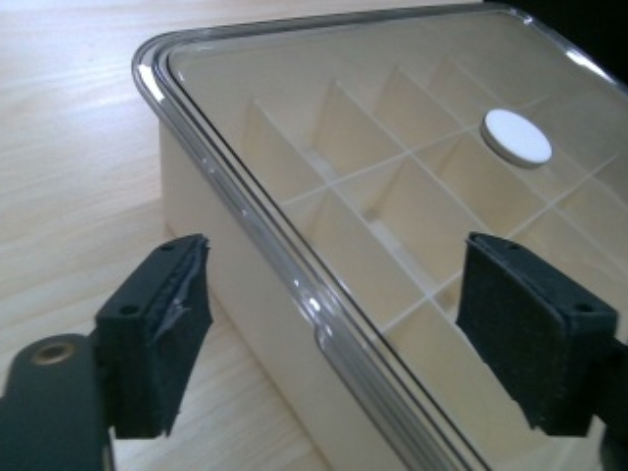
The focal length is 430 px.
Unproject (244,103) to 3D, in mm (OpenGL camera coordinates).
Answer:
(-34, 65, -207)

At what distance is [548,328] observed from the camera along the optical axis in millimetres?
72

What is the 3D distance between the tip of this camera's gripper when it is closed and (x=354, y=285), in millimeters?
91

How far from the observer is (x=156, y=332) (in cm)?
6.8

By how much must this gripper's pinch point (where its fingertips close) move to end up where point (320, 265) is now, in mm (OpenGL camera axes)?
(-3, -2, -6)

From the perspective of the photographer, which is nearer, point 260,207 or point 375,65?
point 260,207

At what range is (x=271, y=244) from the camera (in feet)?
0.397

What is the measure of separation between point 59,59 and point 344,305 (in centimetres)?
24.8

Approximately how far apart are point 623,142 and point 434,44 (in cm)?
13.6

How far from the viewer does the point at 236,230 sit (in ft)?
0.479

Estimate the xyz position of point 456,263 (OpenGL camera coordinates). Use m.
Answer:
(0.074, -0.015, -0.225)

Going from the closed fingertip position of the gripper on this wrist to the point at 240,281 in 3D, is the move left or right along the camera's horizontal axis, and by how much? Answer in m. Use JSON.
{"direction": "left", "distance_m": 0.033}

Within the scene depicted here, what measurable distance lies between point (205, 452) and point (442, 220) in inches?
6.01

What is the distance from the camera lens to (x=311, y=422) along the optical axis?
16.3 cm

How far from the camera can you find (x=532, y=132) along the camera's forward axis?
0.210 meters

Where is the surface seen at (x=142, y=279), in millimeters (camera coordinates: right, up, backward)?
(-32, -8, -78)

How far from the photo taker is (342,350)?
10.9 centimetres

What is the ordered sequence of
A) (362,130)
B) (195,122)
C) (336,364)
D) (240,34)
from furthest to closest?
(362,130)
(240,34)
(195,122)
(336,364)

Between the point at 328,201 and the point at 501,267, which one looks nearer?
the point at 501,267

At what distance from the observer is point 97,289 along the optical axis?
6.99 inches

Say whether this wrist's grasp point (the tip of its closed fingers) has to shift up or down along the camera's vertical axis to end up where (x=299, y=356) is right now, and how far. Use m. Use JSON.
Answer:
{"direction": "down", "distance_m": 0.035}

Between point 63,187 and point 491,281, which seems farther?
point 63,187

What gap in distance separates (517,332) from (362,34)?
0.196m

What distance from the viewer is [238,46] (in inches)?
7.08

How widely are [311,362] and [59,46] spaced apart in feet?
0.836

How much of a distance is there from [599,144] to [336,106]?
0.583ft

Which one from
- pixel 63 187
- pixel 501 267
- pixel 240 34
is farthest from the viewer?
pixel 63 187
